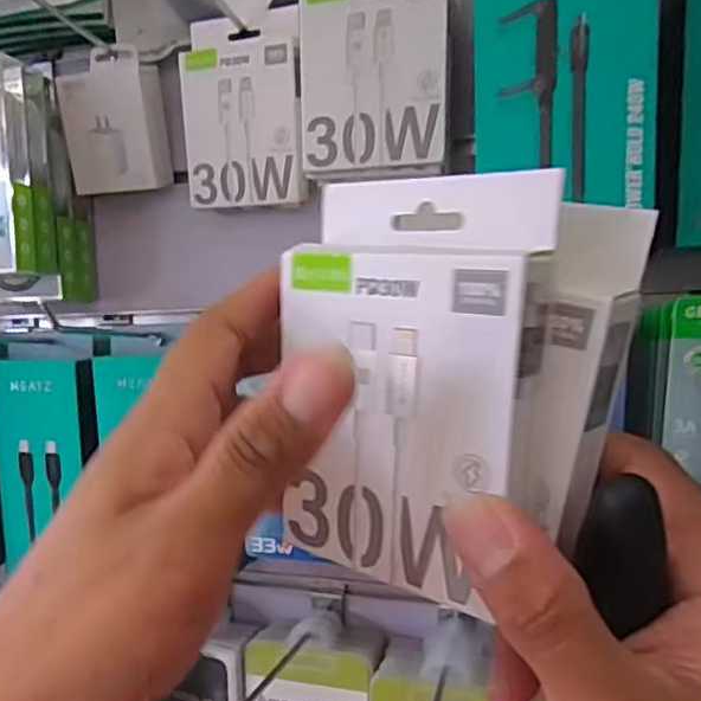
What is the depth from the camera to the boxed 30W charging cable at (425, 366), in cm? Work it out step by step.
Edge pixels: (539, 169), (480, 619)
Physical span across the view ~ 13.7 cm
Span in the image = sqrt((539 - 480)**2 + (619 - 169)**2) = 454 px
Focal length ~ 730 px
Depth = focal length * physical span / span in the image = 730 * 13.7 / 454 = 22.0 cm
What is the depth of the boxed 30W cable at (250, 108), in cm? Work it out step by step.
Edge pixels: (228, 19), (240, 208)
Physical span across the view ~ 13.0 cm
Span in the image = sqrt((240 - 228)**2 + (208 - 19)**2) = 189 px
Depth = focal length * physical span / span in the image = 730 * 13.0 / 189 = 50.2 cm
